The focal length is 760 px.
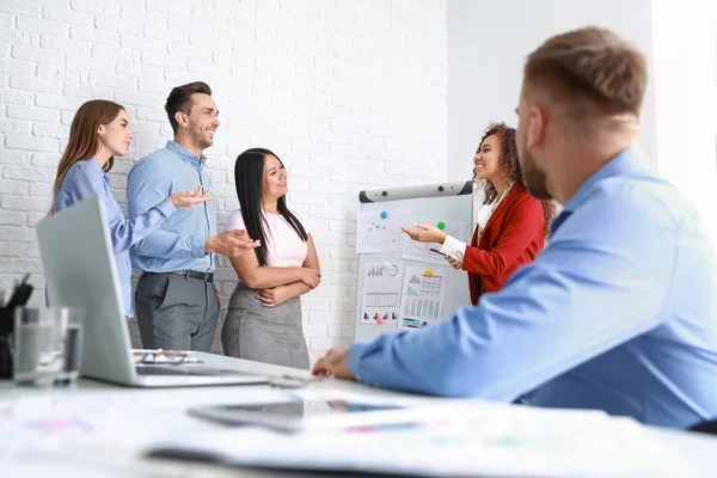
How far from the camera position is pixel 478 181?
14.1 feet

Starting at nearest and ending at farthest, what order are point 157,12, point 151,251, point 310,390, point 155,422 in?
point 155,422
point 310,390
point 151,251
point 157,12

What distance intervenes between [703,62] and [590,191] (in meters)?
2.92

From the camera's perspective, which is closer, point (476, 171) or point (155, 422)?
point (155, 422)

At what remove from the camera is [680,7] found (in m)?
3.73

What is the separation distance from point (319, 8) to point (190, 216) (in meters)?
1.78

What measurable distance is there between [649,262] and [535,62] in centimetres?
41

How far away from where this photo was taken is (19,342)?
46.4 inches

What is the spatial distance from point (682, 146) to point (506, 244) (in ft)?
3.24

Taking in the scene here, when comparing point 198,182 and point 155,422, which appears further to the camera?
point 198,182

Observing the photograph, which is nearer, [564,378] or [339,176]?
[564,378]

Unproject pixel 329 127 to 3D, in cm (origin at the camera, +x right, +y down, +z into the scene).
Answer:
(-19, -71, 480)

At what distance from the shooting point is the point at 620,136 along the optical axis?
4.21ft

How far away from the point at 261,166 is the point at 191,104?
1.60 feet

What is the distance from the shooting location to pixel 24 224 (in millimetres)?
3889

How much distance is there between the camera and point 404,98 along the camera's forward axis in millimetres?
5109

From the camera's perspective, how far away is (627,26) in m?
3.85

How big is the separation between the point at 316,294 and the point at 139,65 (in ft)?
5.59

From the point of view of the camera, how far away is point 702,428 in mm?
1039

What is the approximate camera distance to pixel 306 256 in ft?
13.8

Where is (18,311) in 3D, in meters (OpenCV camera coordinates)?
(-0.53, 0.11, 1.19)

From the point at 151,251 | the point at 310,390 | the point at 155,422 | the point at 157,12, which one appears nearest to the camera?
the point at 155,422

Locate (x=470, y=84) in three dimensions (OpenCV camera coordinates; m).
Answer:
(0.74, -1.03, 5.02)
